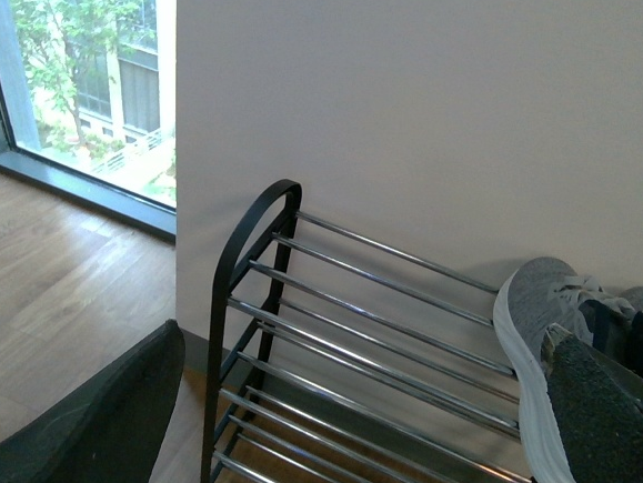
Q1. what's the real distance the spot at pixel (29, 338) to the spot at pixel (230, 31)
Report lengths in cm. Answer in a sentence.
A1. In the real scene, the spot at pixel (29, 338) and the spot at pixel (230, 31) are separated by 82.9 centimeters, point to point.

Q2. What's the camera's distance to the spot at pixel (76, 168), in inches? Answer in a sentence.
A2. In this image, the depth of the spot at pixel (76, 168) is roughly 58.1 inches.

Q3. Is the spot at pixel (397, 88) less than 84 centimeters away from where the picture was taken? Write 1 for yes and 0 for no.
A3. 1

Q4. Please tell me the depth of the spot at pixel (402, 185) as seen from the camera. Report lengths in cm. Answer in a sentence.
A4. In camera coordinates, the spot at pixel (402, 185) has a depth of 50.3 centimeters.

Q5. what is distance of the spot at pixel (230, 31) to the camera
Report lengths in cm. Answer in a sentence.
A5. Along the camera's viewing axis, the spot at pixel (230, 31) is 48.9 centimeters out.

